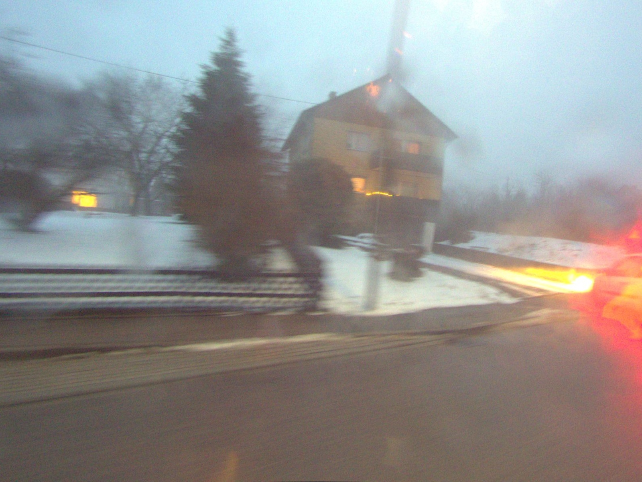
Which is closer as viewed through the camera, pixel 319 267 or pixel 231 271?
pixel 231 271

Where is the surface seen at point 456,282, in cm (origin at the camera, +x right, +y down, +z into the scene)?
(355, 104, 1040)

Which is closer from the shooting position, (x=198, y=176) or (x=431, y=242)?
(x=198, y=176)

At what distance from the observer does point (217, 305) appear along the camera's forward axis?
6903 millimetres

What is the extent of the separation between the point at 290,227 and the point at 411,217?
2122 centimetres

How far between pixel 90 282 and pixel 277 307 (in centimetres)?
329

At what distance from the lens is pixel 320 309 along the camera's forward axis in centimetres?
737

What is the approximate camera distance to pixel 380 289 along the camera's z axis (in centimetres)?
922

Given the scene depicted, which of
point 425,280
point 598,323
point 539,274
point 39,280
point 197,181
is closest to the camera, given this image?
point 39,280

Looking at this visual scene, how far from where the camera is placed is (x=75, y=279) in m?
6.15

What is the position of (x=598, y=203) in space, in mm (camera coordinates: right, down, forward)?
(14001, -1808, 20051)

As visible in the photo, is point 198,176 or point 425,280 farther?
point 425,280

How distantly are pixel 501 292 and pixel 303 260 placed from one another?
5264 mm

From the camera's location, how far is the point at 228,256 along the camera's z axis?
849 cm

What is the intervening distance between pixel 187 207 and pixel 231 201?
82 centimetres

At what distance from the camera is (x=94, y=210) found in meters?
19.2

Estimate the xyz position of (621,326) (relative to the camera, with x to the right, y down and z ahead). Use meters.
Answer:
(5.71, 1.56, 7.54)

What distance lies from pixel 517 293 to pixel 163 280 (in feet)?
30.3

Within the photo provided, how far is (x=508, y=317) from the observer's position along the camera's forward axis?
300 inches

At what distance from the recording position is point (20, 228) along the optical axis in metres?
10.0

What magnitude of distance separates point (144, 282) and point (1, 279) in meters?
2.01

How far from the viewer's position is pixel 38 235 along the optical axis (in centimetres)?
968

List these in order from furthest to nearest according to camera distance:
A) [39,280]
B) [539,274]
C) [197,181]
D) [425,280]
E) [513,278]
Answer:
1. [539,274]
2. [513,278]
3. [425,280]
4. [197,181]
5. [39,280]
